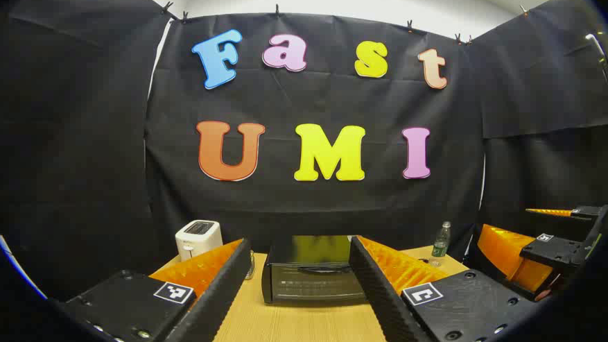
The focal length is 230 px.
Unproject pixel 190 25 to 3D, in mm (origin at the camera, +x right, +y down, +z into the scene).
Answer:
(-625, -854, 820)

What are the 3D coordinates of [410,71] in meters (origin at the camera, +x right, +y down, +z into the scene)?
(0.533, -0.549, 0.906)

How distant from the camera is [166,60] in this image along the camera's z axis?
805 mm

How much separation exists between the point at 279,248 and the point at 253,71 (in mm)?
834

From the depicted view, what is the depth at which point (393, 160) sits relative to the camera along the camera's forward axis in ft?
3.12

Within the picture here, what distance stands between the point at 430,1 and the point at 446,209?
147.1 centimetres

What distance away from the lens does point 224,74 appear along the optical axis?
2.907 feet

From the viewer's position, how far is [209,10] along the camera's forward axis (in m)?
0.86

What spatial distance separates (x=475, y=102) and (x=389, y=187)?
27.44 inches

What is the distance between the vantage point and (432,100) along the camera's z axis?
909mm

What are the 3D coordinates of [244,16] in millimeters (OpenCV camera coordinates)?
(-322, -892, 856)

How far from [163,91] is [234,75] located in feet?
1.16

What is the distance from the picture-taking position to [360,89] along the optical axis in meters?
0.94

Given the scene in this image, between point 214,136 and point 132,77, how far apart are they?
1.651 feet

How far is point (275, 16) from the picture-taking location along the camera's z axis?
34.14 inches

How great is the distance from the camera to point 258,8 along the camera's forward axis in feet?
2.85

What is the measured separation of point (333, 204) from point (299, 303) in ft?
1.77

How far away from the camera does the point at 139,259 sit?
0.72 m
